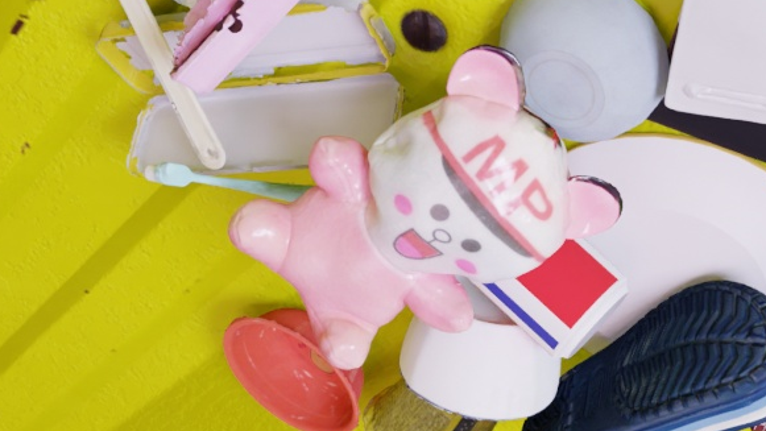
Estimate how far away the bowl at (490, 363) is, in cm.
84.5
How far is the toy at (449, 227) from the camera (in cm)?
72.0
